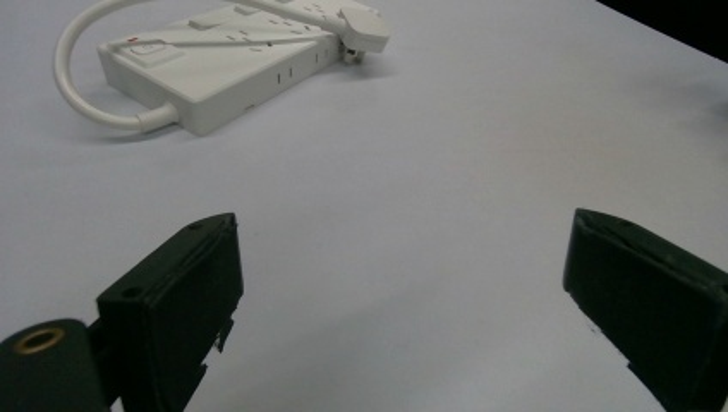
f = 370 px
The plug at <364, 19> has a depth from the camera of 11.3 in.
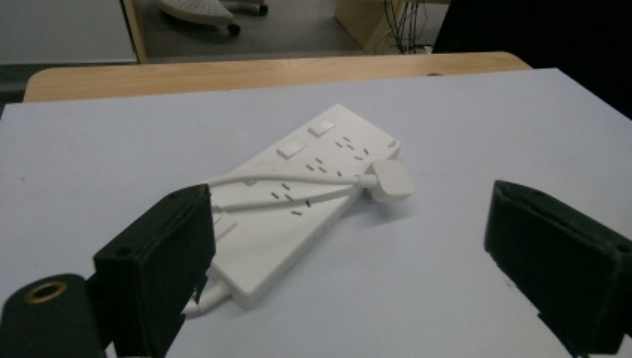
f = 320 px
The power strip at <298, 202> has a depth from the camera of 10.1 in.
